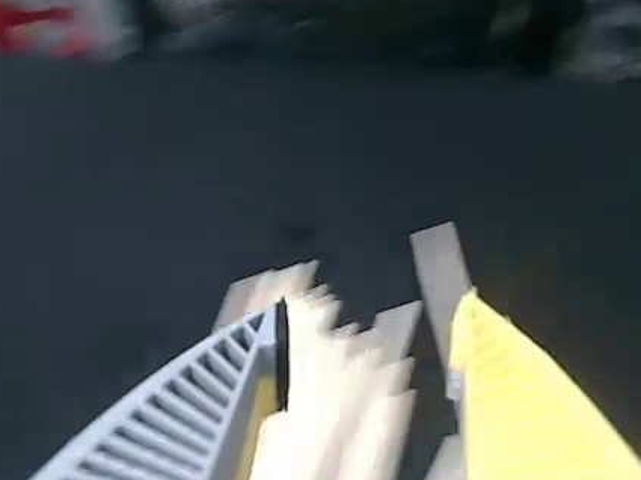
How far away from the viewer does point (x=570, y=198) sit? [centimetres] 38.4 centimetres
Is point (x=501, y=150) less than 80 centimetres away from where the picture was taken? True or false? True
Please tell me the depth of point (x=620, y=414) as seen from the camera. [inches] 12.2 inches
